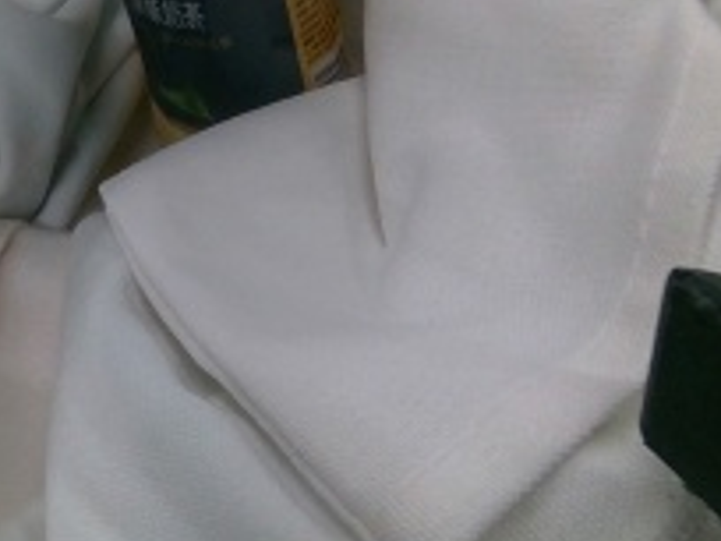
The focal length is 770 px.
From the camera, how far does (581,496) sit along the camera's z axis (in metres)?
0.111

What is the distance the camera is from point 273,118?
182 mm

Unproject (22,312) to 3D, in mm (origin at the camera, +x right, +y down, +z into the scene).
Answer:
(-79, 10, 170)

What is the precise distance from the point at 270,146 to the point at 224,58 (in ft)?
0.079

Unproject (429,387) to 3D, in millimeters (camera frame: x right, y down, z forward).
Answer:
(10, 17, 120)

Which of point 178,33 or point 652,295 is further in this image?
point 178,33

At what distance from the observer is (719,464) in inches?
3.27

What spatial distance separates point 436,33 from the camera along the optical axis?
0.176 meters

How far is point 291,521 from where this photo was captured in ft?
0.363

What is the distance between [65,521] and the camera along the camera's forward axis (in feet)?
0.400

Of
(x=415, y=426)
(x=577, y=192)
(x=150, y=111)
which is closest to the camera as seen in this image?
(x=415, y=426)

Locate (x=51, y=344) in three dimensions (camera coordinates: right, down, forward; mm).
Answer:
(-71, 17, 168)

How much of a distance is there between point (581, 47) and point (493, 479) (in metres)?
0.095

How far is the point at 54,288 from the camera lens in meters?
0.172

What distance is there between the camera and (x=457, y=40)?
0.174m

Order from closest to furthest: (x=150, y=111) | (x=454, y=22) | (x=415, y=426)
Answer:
(x=415, y=426) < (x=454, y=22) < (x=150, y=111)

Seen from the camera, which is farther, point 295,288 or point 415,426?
point 295,288

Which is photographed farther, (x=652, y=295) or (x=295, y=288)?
(x=295, y=288)

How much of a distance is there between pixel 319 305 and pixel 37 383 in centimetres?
6.8

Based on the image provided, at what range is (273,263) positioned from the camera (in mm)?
157

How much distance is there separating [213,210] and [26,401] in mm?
61

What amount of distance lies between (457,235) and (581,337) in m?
0.041
